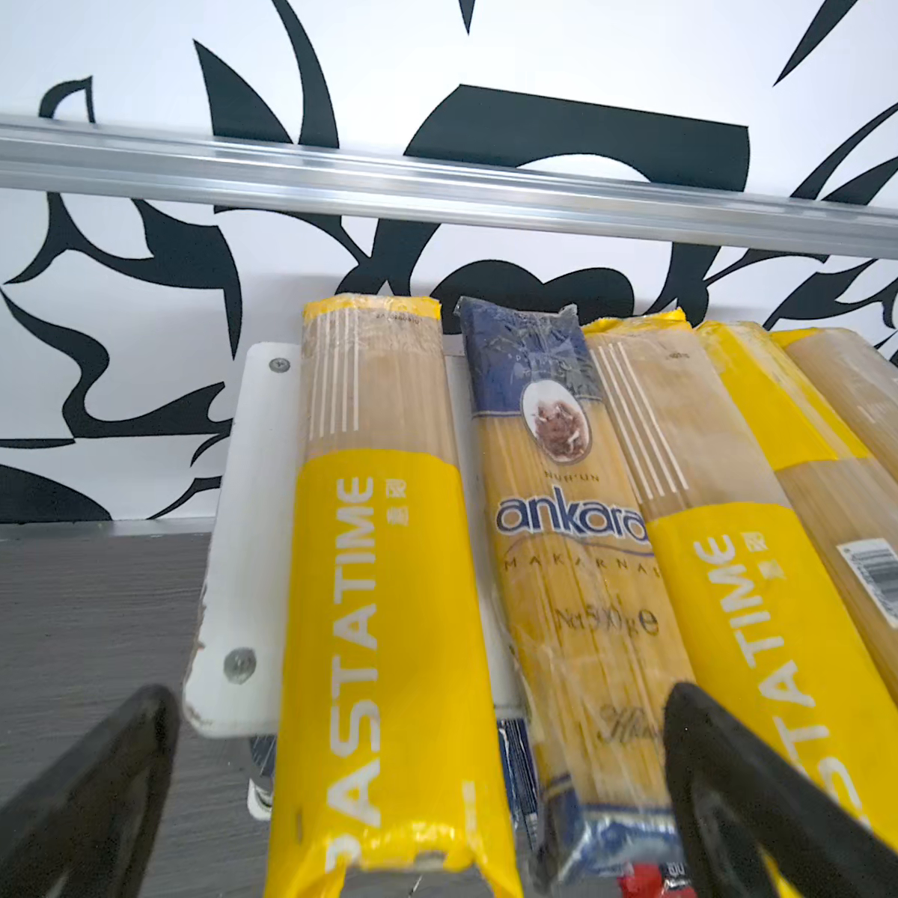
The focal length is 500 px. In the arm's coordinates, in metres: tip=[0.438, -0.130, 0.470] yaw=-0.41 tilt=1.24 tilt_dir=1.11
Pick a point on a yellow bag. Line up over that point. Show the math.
Yellow bag: pixel (388, 768)
Going straight down, the gripper lands at: (372, 803)
Error right in the picture ≈ 0.004 m
Error up in the picture ≈ 0.008 m
Picture right, in the arm's axes = (cos(yaw), sin(yaw)) = (cos(-0.41), sin(-0.41)) = (0.917, -0.399)
Picture up, in the arm's axes = (-sin(yaw), cos(yaw)) = (0.399, 0.917)
Move = error right × picture right + error up × picture up = 0.004 × (0.917, -0.399) + 0.008 × (0.399, 0.917) = (0.007, 0.006) m
Goal = tip + move = (0.438, -0.130) + (0.007, 0.006) = (0.445, -0.124) m
Distance to move = √(0.007² + 0.006²) = 0.009 m
Lined up already (within 0.02 m)? 0.009 < 0.02, so yes
